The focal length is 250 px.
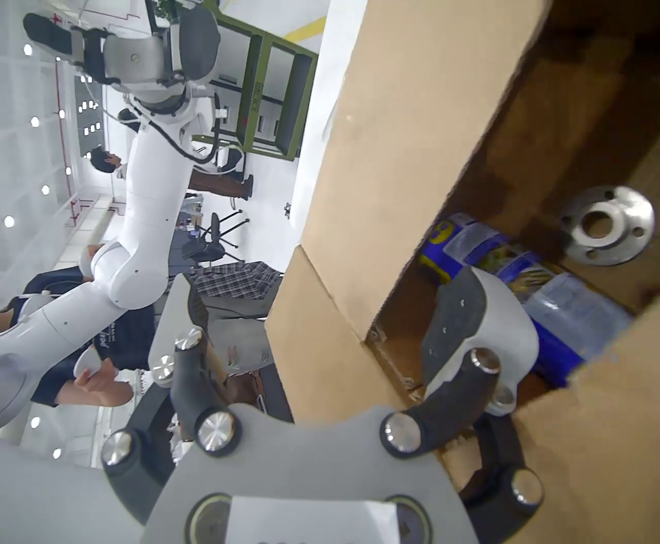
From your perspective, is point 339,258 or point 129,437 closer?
point 129,437

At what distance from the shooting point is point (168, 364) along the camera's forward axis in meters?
0.08

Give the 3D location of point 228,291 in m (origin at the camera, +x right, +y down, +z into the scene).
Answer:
(-0.327, 0.096, 0.855)

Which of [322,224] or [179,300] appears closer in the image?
[179,300]

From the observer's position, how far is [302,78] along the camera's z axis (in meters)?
1.45

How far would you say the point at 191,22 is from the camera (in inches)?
7.51

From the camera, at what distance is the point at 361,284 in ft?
0.49

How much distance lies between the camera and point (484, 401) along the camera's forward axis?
6.1cm

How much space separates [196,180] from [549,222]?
2899mm

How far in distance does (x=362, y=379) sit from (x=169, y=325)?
10.7 centimetres

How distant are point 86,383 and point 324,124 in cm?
95.6

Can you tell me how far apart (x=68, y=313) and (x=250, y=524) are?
54.6 centimetres

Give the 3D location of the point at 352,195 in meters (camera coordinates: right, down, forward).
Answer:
(0.019, -0.043, 0.154)

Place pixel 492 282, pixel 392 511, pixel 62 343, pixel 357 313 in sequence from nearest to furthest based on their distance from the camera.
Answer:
pixel 392 511 → pixel 492 282 → pixel 357 313 → pixel 62 343

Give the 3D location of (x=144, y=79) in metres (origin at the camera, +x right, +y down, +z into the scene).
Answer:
(-0.172, -0.181, 0.222)

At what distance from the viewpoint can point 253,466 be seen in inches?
1.98

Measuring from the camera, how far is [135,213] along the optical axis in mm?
383

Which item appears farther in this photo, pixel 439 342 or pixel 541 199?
pixel 541 199

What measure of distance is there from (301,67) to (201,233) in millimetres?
2637

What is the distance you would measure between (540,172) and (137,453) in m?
0.28

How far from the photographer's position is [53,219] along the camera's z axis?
4.58 metres

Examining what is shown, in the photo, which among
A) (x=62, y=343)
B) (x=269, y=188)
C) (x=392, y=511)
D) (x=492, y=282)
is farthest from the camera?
(x=269, y=188)

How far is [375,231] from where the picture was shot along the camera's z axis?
13.7 cm
